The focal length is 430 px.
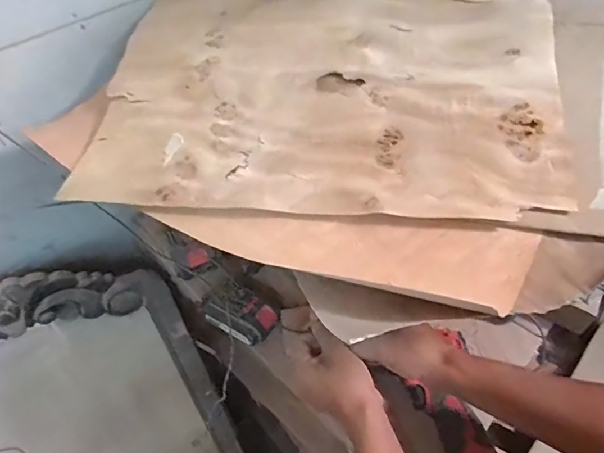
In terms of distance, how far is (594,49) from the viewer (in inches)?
16.58

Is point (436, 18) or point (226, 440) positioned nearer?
point (436, 18)

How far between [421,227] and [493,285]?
7.4 centimetres

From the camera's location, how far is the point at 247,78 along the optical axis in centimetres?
49.0

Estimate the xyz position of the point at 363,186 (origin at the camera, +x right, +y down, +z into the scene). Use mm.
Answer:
(56, -37, 396)

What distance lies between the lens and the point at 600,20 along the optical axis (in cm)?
43.1

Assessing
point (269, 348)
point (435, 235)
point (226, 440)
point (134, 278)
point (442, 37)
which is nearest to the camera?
point (435, 235)

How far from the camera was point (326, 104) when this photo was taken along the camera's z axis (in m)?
0.445

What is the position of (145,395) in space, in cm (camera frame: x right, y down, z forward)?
(-48.9, 52.9, 139.3)

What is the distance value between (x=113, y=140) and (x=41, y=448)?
2.762 ft

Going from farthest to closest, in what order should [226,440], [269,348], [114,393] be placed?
1. [114,393]
2. [226,440]
3. [269,348]

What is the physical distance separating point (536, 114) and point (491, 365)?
0.808ft

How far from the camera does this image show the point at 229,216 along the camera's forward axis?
413 millimetres

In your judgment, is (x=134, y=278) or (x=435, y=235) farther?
(x=134, y=278)

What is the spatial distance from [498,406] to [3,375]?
3.528 ft

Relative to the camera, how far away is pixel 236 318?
0.602 meters

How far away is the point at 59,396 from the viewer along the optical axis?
3.723 ft

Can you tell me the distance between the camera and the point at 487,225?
358 mm

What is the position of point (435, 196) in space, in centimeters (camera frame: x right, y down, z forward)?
(11.8, -2.7, 37.8)

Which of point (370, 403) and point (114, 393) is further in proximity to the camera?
point (114, 393)

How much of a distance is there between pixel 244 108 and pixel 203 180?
0.098 m

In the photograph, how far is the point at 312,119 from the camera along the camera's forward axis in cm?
44.2

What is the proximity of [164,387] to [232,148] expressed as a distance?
1250mm
